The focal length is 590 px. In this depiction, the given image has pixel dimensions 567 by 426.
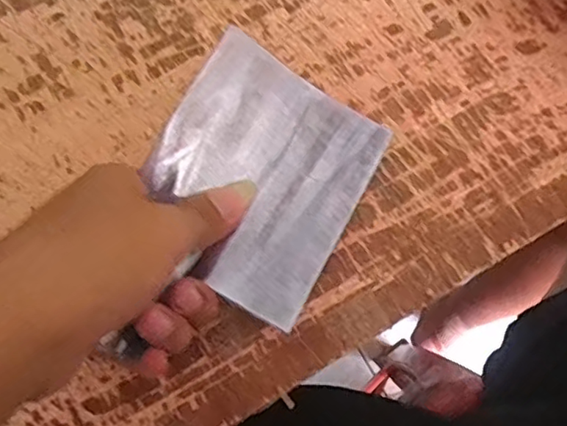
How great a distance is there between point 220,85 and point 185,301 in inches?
4.44

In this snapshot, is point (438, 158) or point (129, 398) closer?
point (129, 398)

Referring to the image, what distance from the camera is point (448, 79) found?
1.090 feet

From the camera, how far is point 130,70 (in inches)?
13.43

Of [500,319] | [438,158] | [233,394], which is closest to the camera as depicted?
[233,394]

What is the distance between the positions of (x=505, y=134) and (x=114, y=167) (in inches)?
8.16

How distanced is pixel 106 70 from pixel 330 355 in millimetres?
205

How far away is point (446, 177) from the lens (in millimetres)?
316

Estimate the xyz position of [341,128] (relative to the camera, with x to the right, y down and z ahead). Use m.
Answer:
(0.031, -0.046, 0.320)

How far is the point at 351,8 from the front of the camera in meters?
0.348

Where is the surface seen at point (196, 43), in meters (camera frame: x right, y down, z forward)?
(-0.051, -0.099, 0.345)

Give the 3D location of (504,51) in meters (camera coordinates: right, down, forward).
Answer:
(0.126, -0.093, 0.336)

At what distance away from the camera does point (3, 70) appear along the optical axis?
1.124 feet

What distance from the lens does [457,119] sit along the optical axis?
1.067 ft

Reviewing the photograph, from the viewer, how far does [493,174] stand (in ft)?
1.036

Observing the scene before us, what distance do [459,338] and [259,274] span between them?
724 mm

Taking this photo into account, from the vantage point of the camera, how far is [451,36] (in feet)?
1.114

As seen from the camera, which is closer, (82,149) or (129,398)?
(129,398)

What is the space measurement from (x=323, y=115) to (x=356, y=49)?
0.165 feet

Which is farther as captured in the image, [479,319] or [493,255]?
[479,319]

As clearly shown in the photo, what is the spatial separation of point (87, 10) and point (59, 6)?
0.69 inches

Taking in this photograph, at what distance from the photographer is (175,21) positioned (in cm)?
34.9

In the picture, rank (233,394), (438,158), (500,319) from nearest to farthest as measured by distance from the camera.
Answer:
1. (233,394)
2. (438,158)
3. (500,319)
